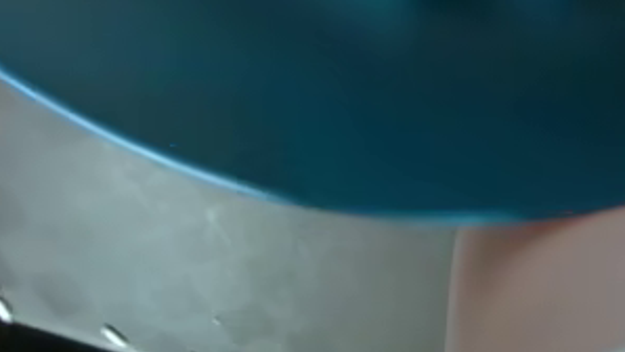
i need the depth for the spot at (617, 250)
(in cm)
The depth is 8.7 centimeters.
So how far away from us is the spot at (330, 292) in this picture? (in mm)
Looks like 168 millimeters.
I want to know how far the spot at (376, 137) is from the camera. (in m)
Depth: 0.115 meters.
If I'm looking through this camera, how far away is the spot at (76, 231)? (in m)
Depth: 0.168 meters.
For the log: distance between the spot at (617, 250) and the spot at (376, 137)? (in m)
~0.044 meters
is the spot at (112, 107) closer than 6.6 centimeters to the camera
No.
